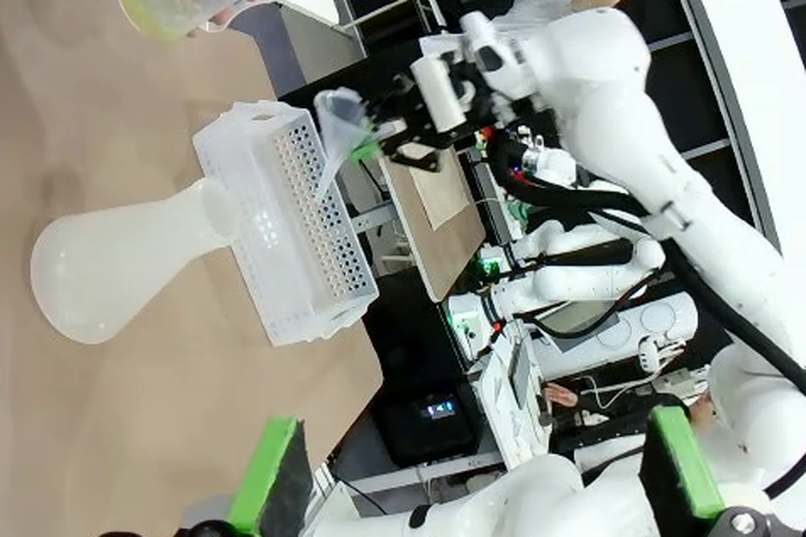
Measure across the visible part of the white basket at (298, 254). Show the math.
Actual span ~ 29.2 cm
Edge pixels: (241, 103), (330, 334)
Span in the image = sqrt((330 - 241)**2 + (334 - 103)**2) = 248 px
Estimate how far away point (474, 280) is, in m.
2.422
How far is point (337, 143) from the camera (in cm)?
69.2
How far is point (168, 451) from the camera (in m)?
0.462
